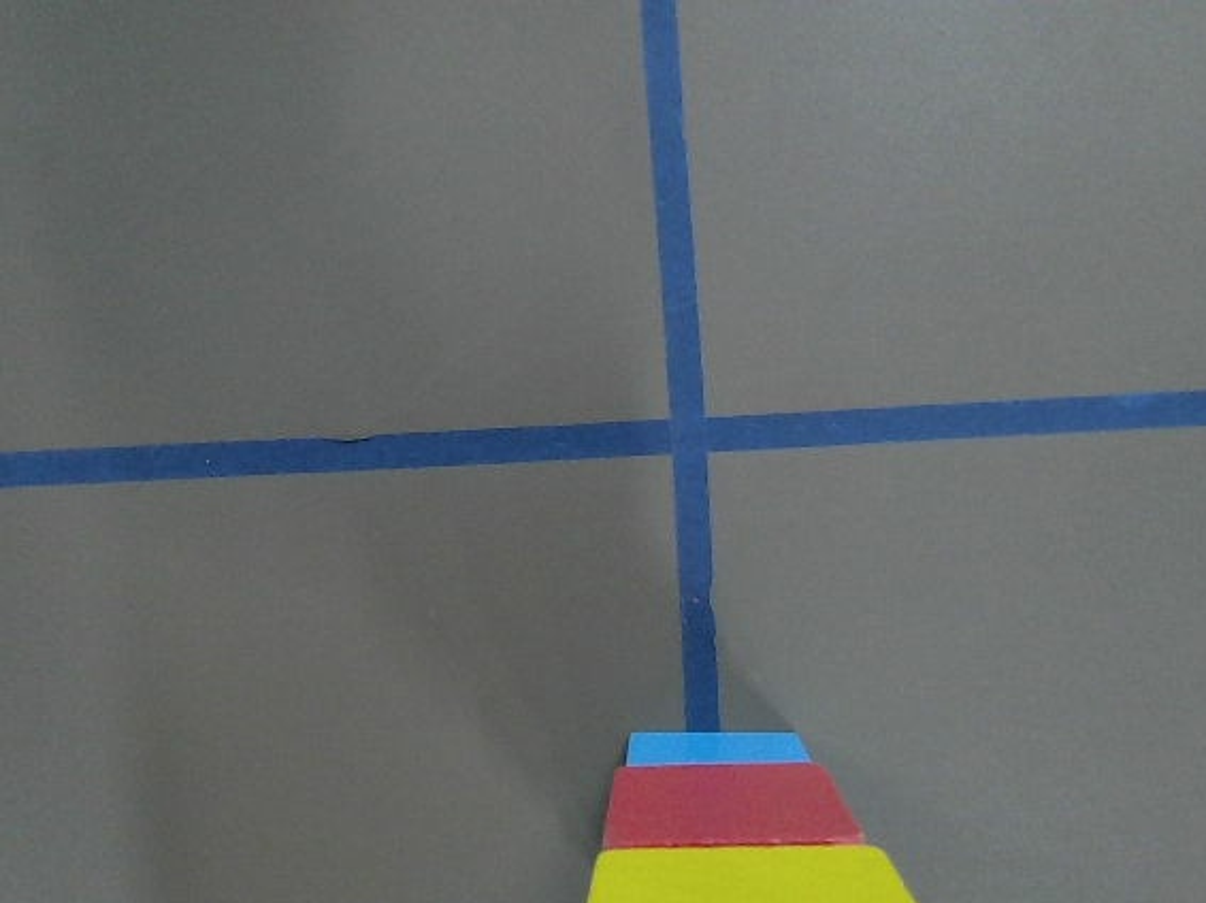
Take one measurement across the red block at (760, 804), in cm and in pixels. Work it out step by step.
Real span ≈ 5.1 cm
Endpoints: (609, 808), (843, 802)
Span in the image = √((843 − 609)² + (808 − 802)²) = 234 px
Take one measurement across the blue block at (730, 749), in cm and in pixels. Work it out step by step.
Real span ≈ 4.8 cm
Endpoints: (629, 749), (806, 749)
Span in the image = 806 − 629 = 177 px
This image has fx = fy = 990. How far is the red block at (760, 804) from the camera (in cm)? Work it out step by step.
Depth = focal length × real span / span in the image = 990 × 5.1 / 234 = 21.6 cm
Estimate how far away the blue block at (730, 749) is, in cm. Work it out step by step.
Depth = focal length × real span / span in the image = 990 × 4.8 / 177 = 26.8 cm
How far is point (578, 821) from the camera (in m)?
0.287
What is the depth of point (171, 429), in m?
0.282
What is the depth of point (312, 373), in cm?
28.1
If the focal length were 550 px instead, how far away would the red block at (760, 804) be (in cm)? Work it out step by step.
Depth = focal length × real span / span in the image = 550 × 5.1 / 234 = 12.0 cm
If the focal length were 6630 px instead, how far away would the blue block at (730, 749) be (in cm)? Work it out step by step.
Depth = focal length × real span / span in the image = 6630 × 4.8 / 177 = 179.8 cm
